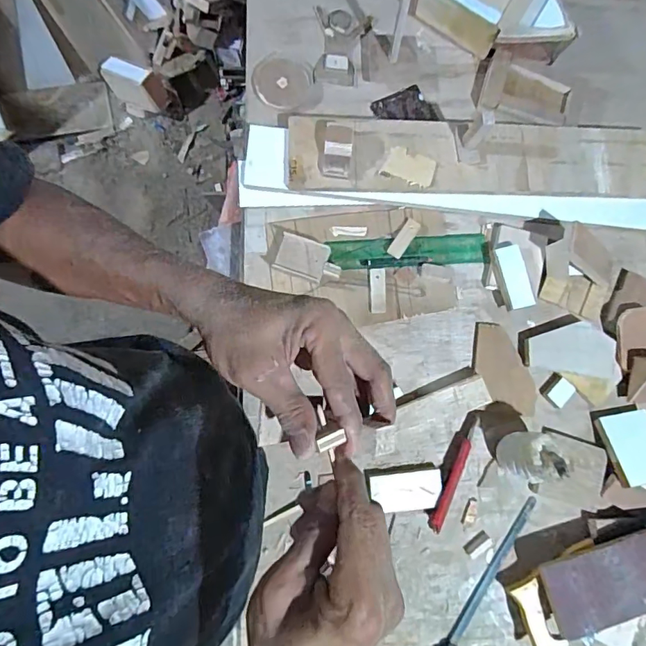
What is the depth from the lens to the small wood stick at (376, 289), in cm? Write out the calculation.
Opposite edges: (377, 268), (378, 314)
Actual size parallel to the image plane ≈ 7.0 cm
Size in pixels = √((378 - 377)² + (314 - 268)²) = 46 px
Focal length ≈ 460 px
Distance from the camera = focal length · actual size / size in pixels = 460 · 7.0 / 46 = 70.0 cm
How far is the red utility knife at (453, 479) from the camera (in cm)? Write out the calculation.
Opposite edges: (474, 413), (429, 528)
Actual size parallel to the image plane ≈ 18.1 cm
Size in pixels = √((474 - 429)² + (528 - 413)²) = 123 px
Distance from the camera = focal length · actual size / size in pixels = 460 · 18.1 / 123 = 67.7 cm
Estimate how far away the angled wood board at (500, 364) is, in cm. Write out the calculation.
Opposite edges: (477, 323), (531, 417)
Actual size parallel to the image plane ≈ 16.4 cm
Size in pixels = √((531 - 477)² + (417 - 323)²) = 108 px
Distance from the camera = focal length · actual size / size in pixels = 460 · 16.4 / 108 = 69.9 cm
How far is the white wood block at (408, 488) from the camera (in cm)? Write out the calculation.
Opposite edges: (368, 492), (442, 484)
Actual size parallel to the image plane ≈ 10.7 cm
Size in pixels = √((442 - 368)² + (492 - 484)²) = 74 px
Distance from the camera = focal length · actual size / size in pixels = 460 · 10.7 / 74 = 66.5 cm
